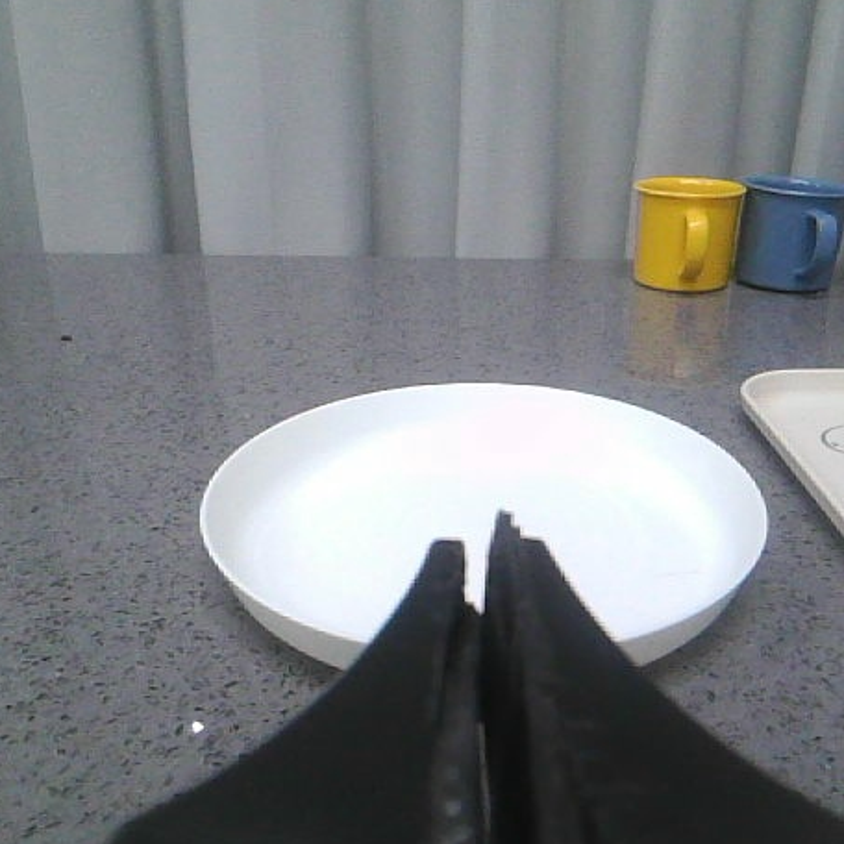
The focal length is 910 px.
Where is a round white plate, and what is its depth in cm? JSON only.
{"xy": [324, 513], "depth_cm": 32.4}
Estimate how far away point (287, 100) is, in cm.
65.5
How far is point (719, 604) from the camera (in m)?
0.247
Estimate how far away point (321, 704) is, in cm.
8.0
